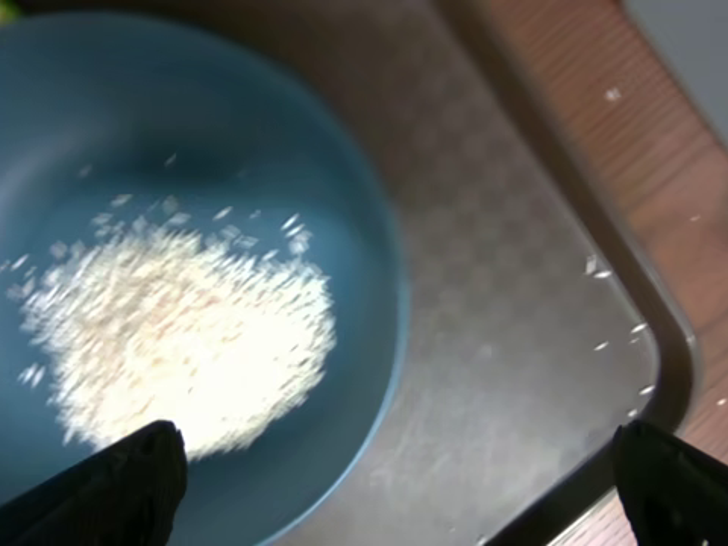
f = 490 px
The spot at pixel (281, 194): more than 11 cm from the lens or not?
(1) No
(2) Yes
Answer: 2
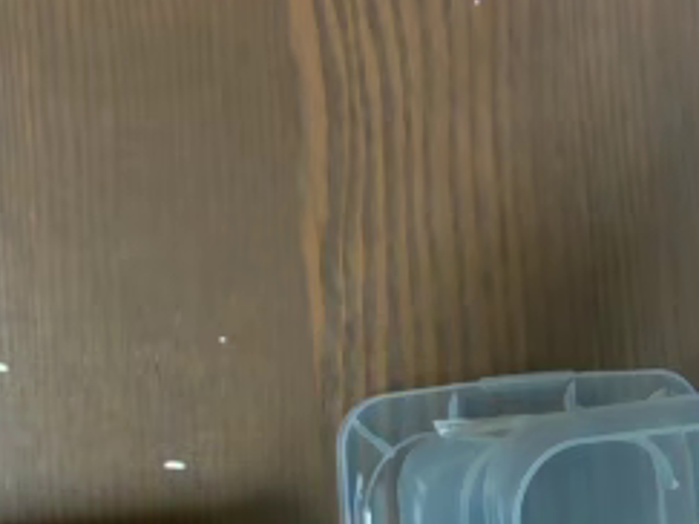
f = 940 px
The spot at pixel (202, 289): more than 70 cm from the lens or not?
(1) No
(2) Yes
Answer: 1
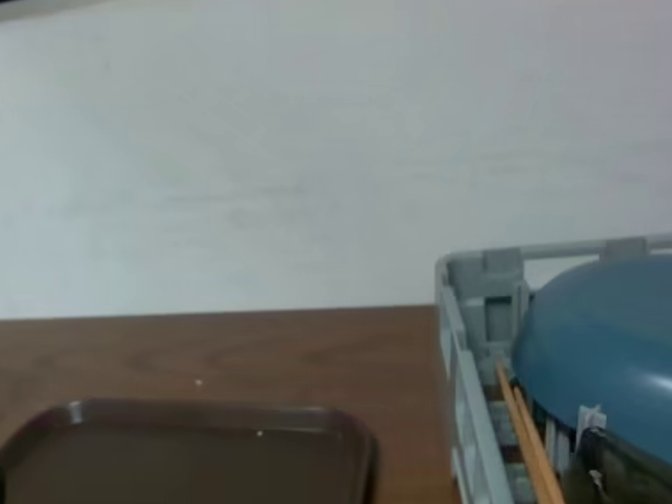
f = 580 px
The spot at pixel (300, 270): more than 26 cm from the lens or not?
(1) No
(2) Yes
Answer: 2
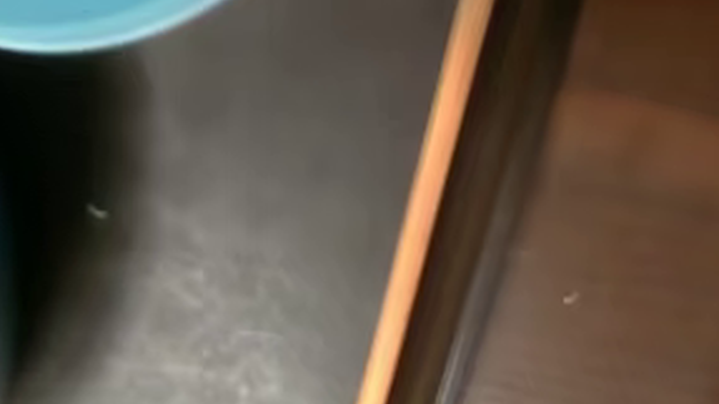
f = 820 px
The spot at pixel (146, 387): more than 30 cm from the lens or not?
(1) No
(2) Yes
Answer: 1
